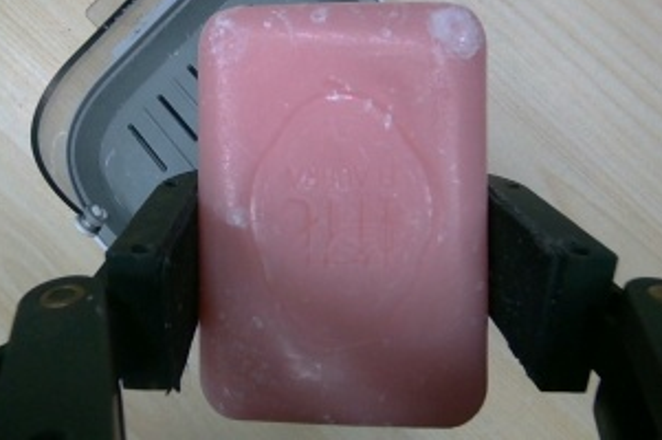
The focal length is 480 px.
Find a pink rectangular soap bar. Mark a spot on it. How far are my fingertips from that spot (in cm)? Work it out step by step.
Where the fingertips would meet: pixel (333, 203), depth ~ 11.2 cm
Pink rectangular soap bar: pixel (344, 181), depth ~ 8.0 cm
Ahead = object depth - fingertip depth = 8.0 - 11.2 = -3.2 cm
Right of the fingertips ~ -0.1 cm
Down from the fingertips ~ -0.6 cm
Total distance = sqrt(ahead**2 + right**2 + down**2) = sqrt((-3.2)**2 + (-0.1)**2 + (-0.6)**2) = 3.3 cm
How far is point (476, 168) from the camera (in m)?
0.081
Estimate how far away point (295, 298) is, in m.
0.083
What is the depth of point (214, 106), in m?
0.082
